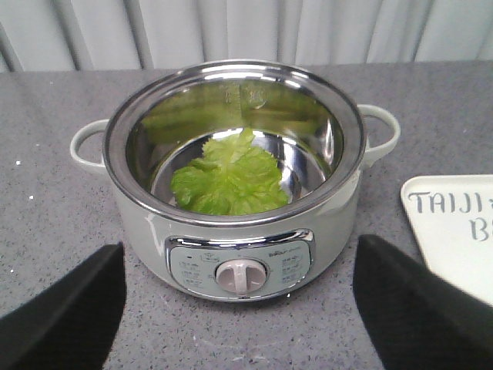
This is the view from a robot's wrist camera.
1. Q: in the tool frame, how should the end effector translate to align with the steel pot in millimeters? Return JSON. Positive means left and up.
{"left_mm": -5, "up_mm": -99}
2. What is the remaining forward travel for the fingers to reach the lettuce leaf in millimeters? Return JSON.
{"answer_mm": 259}
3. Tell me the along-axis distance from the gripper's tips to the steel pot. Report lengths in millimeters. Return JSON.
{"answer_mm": 135}
